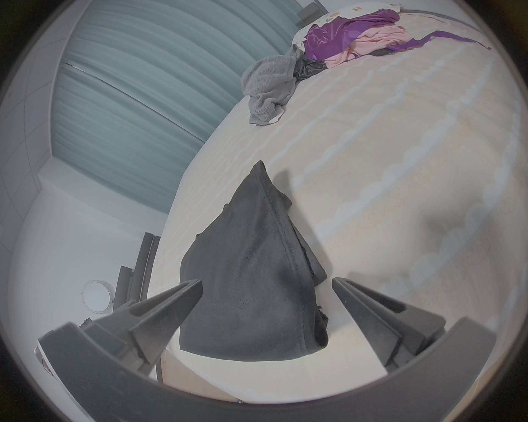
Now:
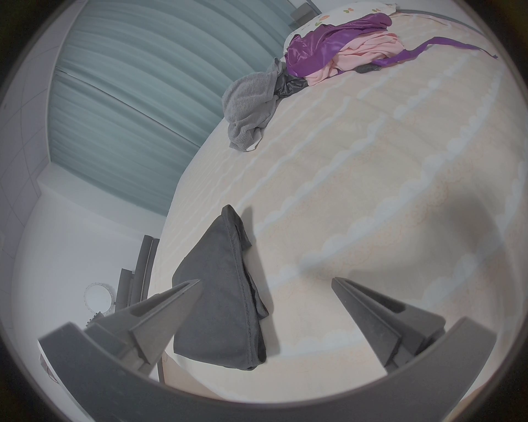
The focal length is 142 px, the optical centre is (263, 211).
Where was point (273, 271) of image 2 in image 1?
[327, 217]
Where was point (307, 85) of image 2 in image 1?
[326, 67]
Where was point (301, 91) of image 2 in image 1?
[321, 72]
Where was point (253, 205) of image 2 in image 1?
[286, 164]
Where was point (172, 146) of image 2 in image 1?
[177, 140]
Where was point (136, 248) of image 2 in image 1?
[136, 245]
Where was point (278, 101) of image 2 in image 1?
[297, 82]
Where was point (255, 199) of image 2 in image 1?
[288, 157]
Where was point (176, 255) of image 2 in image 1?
[183, 241]
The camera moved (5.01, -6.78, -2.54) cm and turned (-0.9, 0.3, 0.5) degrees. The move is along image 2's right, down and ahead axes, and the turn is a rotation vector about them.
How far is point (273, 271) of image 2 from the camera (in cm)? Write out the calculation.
Same point in image 1: (327, 217)
Lens distortion: small
Corrected for the turn = (327, 217) rotated by (0.9, -0.3, -0.5) degrees = (326, 214)
Parallax in y = 214 − 271 = -57 px
Pixels from centre = 214 − 211 = 3 px
Depth = (focal length × move down − pixels from centre × move ahead) ÷ parallax = (142 × (-6.78) − 3 × (-2.54)) ÷ (-57) = (-962.76 − (-7.62)) ÷ (-57) = -955.14 ÷ (-57) = 16.8 cm
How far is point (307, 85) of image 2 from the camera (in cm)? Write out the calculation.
Same point in image 1: (326, 67)
Lens distortion: too large to triangulate
Estimated depth ≈ 26.7 cm
